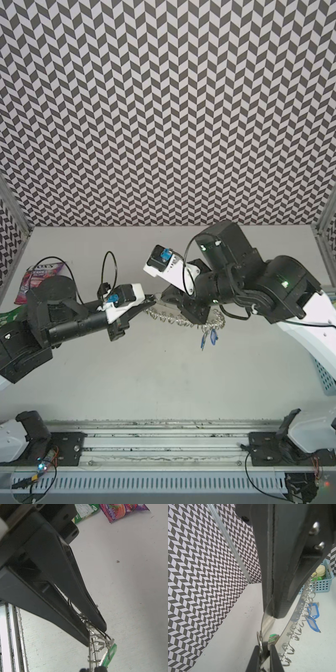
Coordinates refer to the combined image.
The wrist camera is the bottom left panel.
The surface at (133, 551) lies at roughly 55.2 cm from the camera.
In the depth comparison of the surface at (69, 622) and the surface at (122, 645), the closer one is the surface at (69, 622).
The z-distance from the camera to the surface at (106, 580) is 50.9 cm.
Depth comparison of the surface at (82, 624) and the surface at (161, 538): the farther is the surface at (161, 538).
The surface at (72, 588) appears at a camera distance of 11.4 cm.
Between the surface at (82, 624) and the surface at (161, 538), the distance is 55.4 cm.
